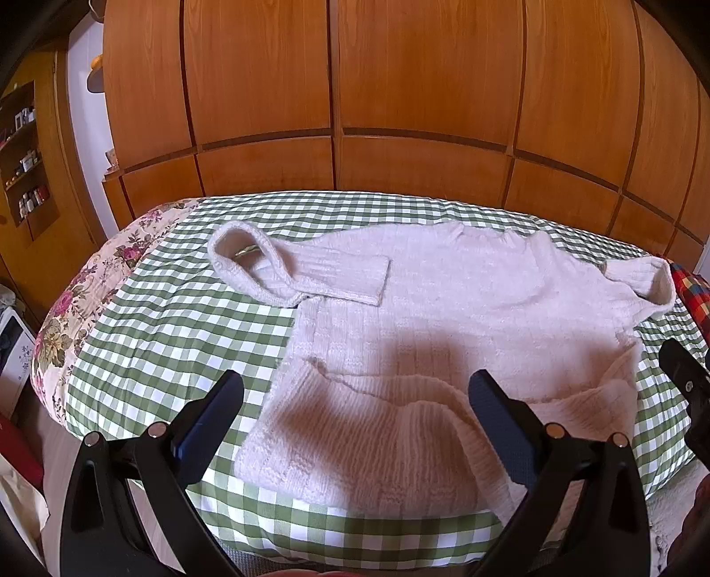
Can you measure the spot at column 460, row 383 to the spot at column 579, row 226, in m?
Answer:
Straight line: 0.663 metres.
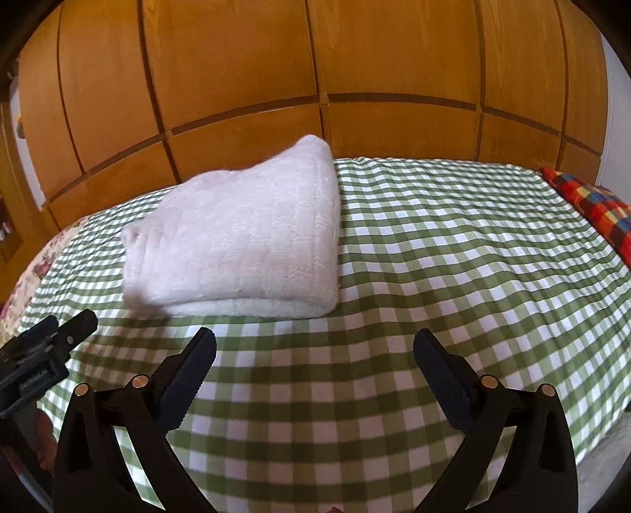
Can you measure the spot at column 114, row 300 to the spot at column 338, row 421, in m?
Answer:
Straight line: 0.318 metres.
